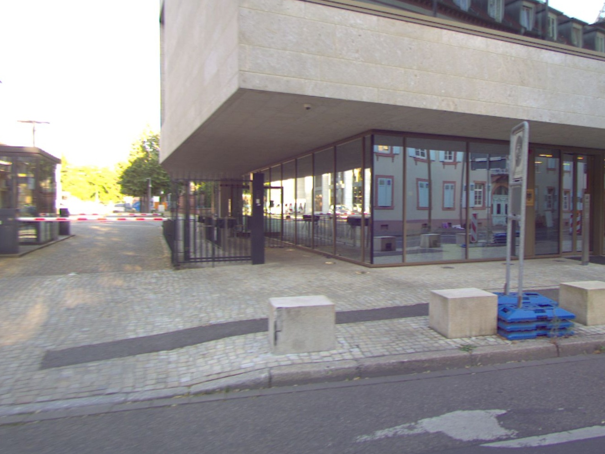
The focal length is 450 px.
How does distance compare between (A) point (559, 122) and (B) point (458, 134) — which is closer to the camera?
(A) point (559, 122)

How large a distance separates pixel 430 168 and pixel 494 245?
1289 centimetres

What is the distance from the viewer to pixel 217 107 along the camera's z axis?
8.05 m

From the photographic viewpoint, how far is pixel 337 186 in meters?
11.5

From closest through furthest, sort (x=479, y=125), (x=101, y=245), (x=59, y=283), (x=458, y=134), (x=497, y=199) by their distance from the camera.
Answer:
(x=59, y=283) < (x=479, y=125) < (x=458, y=134) < (x=101, y=245) < (x=497, y=199)

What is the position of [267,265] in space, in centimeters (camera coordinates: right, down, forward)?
(-75, 84, 1030)

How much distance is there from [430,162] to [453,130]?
18.8 m

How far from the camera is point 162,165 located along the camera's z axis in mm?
19743

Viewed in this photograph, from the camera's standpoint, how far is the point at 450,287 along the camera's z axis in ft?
25.1

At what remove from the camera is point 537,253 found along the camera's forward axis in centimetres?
1244

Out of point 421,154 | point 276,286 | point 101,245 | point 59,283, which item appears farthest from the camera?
point 421,154

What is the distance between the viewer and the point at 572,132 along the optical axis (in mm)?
9907

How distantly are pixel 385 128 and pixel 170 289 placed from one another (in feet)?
17.7

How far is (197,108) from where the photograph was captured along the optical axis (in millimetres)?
9903

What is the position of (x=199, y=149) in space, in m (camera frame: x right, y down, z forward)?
(-3.12, -2.29, 14.16)

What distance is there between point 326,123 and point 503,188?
26.5m

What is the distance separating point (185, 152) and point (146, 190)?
40.3 metres

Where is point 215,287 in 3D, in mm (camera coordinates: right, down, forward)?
(-1506, 1012, 8159)

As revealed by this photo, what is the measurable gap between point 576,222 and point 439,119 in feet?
20.2

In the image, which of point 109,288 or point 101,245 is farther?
point 101,245

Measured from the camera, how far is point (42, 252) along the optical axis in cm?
1354

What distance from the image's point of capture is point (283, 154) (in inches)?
601

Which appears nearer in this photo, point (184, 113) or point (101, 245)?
point (184, 113)
